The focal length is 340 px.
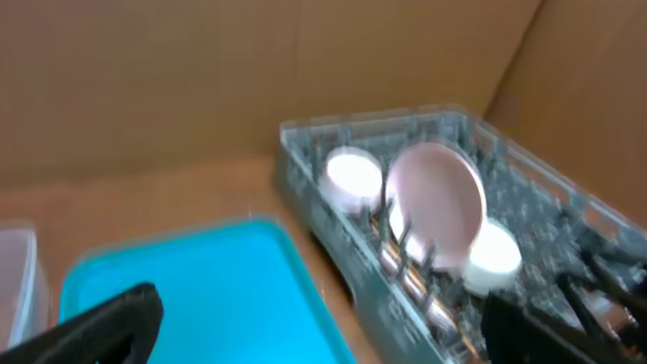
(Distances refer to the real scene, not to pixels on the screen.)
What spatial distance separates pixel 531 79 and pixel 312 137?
0.683 meters

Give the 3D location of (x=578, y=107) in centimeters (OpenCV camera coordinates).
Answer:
(63.6, -18.5, 83.7)

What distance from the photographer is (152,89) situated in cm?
57.4

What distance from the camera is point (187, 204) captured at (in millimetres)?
589

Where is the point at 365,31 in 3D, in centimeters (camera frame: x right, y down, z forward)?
(8.3, -30.1, 67.7)

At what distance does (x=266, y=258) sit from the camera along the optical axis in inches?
20.68

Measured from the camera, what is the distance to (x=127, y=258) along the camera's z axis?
47.8 centimetres

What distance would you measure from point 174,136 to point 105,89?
0.448 ft

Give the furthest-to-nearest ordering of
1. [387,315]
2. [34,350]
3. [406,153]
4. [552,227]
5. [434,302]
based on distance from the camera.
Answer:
[552,227]
[406,153]
[434,302]
[387,315]
[34,350]

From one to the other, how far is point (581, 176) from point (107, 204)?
1.059 meters

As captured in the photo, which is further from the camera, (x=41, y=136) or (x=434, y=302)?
(x=41, y=136)

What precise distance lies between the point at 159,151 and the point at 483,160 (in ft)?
2.321

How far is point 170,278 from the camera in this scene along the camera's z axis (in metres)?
0.470

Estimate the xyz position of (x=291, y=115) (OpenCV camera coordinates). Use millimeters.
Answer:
(-69, -143, 728)

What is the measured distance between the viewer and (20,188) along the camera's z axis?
554 millimetres

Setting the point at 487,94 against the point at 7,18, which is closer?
the point at 7,18

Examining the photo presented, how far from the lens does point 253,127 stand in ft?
2.318

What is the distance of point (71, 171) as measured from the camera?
1.973 ft

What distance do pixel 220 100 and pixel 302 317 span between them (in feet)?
1.367

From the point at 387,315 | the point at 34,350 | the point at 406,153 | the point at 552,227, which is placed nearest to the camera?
the point at 34,350

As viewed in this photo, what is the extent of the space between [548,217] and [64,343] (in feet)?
2.613

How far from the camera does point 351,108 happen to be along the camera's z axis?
78.8 centimetres

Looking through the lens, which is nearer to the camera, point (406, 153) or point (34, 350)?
point (34, 350)
